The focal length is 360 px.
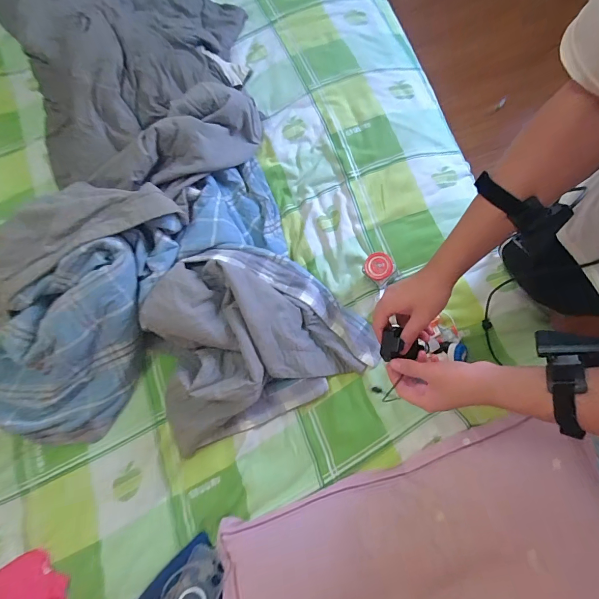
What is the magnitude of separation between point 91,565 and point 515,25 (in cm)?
232.8

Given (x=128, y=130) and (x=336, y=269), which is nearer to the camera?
(x=336, y=269)

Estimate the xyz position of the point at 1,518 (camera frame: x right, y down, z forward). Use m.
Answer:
(-0.614, 0.455, 0.888)

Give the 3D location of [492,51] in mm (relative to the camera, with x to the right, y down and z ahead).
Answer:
(872, -1121, 1466)

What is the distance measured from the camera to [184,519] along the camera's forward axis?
2.623ft

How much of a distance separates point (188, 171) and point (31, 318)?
44.7 centimetres

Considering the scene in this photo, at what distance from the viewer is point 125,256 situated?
0.770 metres

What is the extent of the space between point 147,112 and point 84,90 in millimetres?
156

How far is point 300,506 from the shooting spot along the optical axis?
746 mm

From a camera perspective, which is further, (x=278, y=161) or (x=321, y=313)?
(x=278, y=161)

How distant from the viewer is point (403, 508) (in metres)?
0.675

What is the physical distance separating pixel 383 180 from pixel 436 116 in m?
0.283

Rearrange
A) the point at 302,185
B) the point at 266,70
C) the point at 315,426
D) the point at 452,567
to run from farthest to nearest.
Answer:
the point at 266,70
the point at 302,185
the point at 315,426
the point at 452,567

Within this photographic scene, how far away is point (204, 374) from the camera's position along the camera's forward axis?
765mm

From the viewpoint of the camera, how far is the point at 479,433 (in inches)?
27.05

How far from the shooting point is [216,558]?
0.754 m

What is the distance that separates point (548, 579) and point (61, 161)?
54.45 inches

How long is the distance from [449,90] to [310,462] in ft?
5.089

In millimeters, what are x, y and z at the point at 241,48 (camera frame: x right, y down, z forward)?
(-167, -754, 1069)

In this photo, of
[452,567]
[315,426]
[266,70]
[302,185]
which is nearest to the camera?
[452,567]

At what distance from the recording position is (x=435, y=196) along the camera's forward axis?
847 millimetres

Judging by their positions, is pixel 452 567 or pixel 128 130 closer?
pixel 452 567

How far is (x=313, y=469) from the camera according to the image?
77.1 cm
